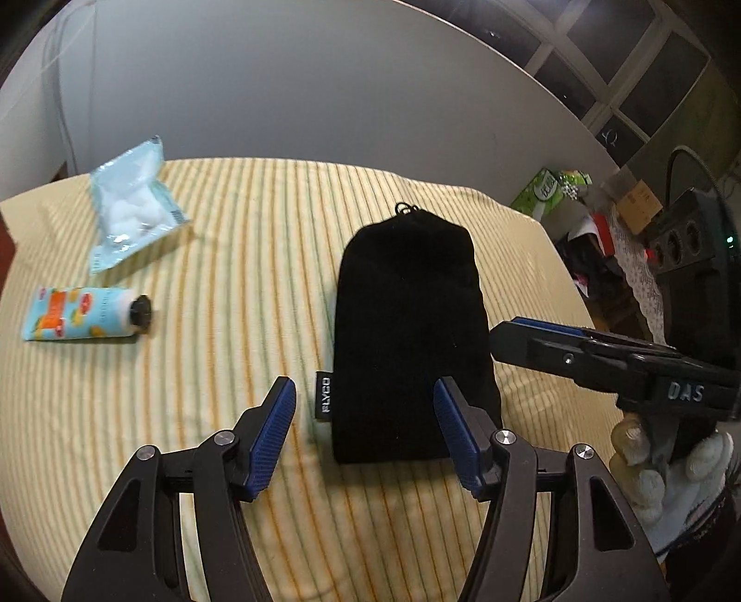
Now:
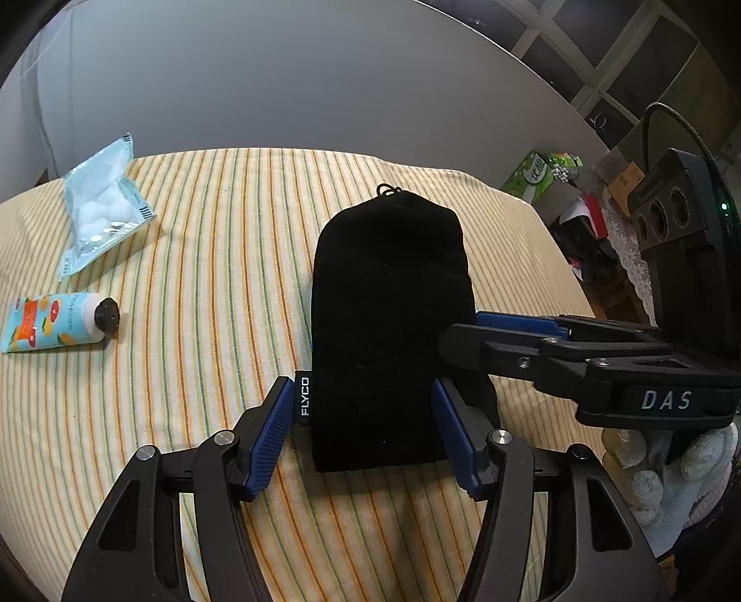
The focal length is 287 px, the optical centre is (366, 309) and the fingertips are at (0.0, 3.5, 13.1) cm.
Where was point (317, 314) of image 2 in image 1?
[339, 320]
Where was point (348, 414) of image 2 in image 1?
[368, 412]
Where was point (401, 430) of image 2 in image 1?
[413, 428]
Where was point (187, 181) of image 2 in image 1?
[217, 188]
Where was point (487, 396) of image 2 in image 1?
[490, 399]
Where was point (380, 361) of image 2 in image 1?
[398, 366]
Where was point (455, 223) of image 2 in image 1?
[467, 240]
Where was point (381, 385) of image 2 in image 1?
[398, 387]
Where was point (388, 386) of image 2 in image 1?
[404, 388]
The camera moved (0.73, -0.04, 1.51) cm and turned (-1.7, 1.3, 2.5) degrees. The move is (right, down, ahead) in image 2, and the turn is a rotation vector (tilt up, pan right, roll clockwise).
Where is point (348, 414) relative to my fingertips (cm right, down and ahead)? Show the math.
In image 1: (368, 412)
Lens distortion: small
Corrected for the turn = (368, 412) rotated by (1.7, -1.3, -2.5) degrees = (366, 402)
Parallax in x = 366 - 348 = 18 px
Pixels from centre = 366 - 366 = 0 px
Depth = (focal length · move right - pixels from centre · move ahead) / parallax = (287 · 0.73 - 0 · 1.51) / 18 = (209.51 - 0) / 18 = 209.51 / 18 = 11.6 cm
Right of the camera ≈ -0.7 cm
Down from the camera ≈ 4.5 cm
Offset = (right, down, depth) - fingertips = (-0.7, 4.5, 11.6) - (0.0, 3.5, 13.1) = (-0.7, 1.0, -1.5) cm
Between the fingers? yes
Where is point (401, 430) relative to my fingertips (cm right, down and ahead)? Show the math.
In image 1: (413, 428)
Lens distortion: small
Corrected for the turn = (413, 428) rotated by (1.7, -1.3, -2.5) degrees = (411, 416)
Parallax in y = 416 - 430 = -14 px
Pixels from centre = 416 - 309 = 107 px
Depth = (focal length · move down - pixels from centre · move ahead) / parallax = (287 · (-0.04) - 107 · 1.51) / (-14) = (-11.48 - 161.57) / (-14) = -173.05 / (-14) = 12.4 cm
Right of the camera ≈ 1.6 cm
Down from the camera ≈ 5.6 cm
Offset = (right, down, depth) - fingertips = (1.6, 5.6, 12.4) - (0.0, 3.5, 13.1) = (1.6, 2.1, -0.7) cm
Between the fingers? no
